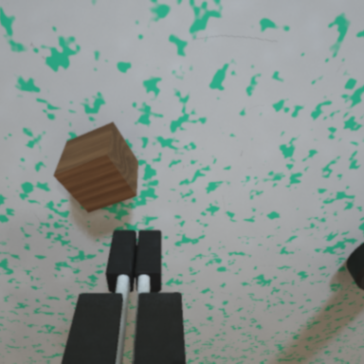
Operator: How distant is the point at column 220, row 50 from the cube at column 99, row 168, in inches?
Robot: around 3.3 in
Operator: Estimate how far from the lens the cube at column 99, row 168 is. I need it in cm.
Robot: around 14.1 cm
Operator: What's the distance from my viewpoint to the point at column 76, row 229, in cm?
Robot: around 21.9 cm
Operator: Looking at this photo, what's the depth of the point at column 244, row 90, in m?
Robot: around 0.154 m
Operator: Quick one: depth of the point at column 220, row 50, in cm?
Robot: around 13.9 cm
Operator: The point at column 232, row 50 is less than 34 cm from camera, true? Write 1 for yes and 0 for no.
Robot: 1
